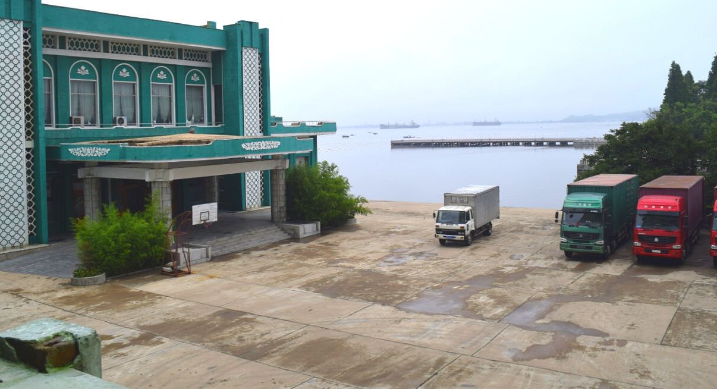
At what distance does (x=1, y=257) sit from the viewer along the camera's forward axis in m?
29.8

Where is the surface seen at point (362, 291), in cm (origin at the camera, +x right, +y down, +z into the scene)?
(14, 361, 2422)

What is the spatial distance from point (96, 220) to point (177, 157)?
6.13m

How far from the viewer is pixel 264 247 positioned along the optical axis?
33.8m

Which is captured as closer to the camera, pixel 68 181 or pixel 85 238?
pixel 85 238

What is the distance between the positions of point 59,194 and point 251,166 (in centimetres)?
1053

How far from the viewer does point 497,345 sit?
17770 mm

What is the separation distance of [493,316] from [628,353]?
4565 millimetres

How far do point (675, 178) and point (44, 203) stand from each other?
32.2 m

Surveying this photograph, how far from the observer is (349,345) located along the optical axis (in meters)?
17.8

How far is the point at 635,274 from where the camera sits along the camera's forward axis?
26454mm

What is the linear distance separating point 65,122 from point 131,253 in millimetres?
10938

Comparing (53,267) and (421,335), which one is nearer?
(421,335)

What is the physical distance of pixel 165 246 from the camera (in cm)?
2870

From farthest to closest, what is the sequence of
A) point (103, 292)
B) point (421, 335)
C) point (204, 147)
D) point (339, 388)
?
point (204, 147) > point (103, 292) > point (421, 335) > point (339, 388)

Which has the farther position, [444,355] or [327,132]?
[327,132]

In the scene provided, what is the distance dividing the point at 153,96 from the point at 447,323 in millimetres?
26007

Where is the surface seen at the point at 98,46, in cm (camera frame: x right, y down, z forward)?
(-1420, -811, 3517)

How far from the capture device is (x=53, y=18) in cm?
3231

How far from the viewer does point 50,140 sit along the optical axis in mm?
33166

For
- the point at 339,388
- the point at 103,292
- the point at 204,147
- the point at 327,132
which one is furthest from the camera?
the point at 327,132

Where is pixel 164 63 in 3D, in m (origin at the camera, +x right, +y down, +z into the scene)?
(-11.70, -7.92, 38.93)

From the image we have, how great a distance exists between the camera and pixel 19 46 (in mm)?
30720
